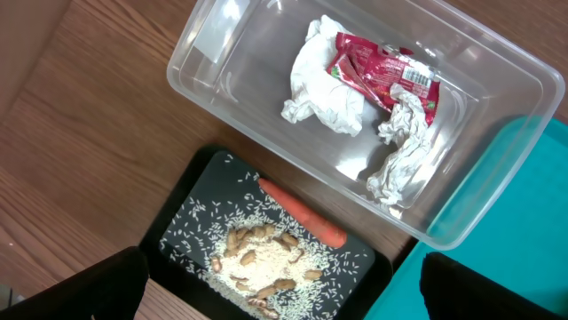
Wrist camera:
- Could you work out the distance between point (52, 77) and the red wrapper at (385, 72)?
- Around 42.6 centimetres.
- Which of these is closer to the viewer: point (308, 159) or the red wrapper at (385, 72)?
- The red wrapper at (385, 72).
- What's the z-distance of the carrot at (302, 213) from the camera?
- Around 34.6 centimetres.
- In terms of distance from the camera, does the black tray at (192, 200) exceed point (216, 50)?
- Yes.
